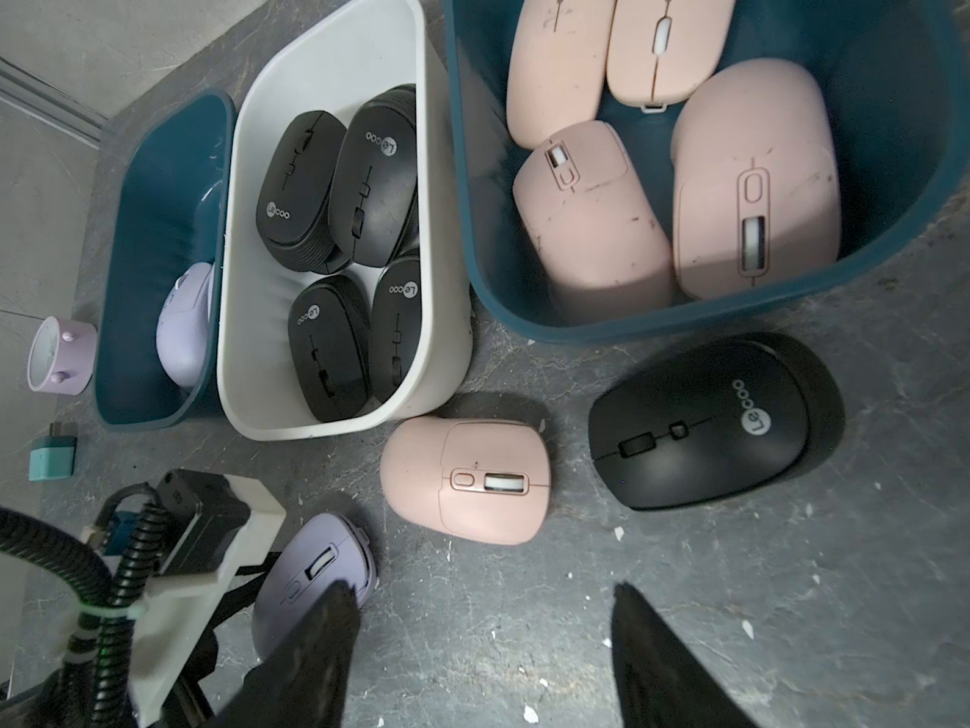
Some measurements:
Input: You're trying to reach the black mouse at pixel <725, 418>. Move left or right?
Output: right
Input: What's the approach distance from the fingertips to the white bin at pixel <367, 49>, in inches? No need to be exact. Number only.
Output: 10
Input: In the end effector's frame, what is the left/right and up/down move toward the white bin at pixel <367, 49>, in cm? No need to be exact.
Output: left: 8 / up: 14
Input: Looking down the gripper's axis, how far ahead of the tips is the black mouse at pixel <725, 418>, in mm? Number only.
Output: 74
